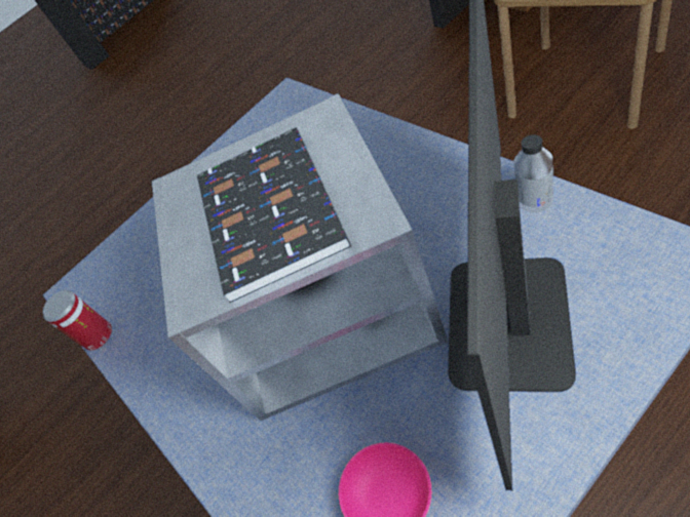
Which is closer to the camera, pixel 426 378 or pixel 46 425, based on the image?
pixel 426 378

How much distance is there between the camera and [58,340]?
205.0 cm

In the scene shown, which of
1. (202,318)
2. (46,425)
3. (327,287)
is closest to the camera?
(202,318)

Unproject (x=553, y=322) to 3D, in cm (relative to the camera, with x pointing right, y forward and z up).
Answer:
(29.8, 82.9, -9.2)

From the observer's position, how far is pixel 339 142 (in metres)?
0.79

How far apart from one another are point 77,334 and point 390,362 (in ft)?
1.92

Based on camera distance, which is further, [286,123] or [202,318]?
[286,123]

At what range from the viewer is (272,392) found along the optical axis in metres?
0.89

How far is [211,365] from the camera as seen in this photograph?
73.6 centimetres

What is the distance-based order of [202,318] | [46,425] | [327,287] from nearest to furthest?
[202,318] < [327,287] < [46,425]

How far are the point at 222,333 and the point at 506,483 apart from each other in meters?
0.43

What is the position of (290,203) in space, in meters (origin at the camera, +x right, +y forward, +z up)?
(-0.070, 0.719, 0.070)

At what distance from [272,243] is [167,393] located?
17.01 inches

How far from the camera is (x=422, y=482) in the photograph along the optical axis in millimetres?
746

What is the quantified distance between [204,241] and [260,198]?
95 millimetres

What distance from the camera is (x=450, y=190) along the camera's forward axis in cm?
104.6

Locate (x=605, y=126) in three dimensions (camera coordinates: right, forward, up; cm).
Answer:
(84.1, 188.5, 42.8)

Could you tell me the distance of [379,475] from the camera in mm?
777

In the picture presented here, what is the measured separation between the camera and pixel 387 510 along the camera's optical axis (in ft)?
2.45

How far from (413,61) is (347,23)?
0.53 meters

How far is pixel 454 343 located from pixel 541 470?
0.21m

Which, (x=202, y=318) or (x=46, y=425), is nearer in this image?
(x=202, y=318)

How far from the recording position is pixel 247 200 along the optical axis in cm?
74.6
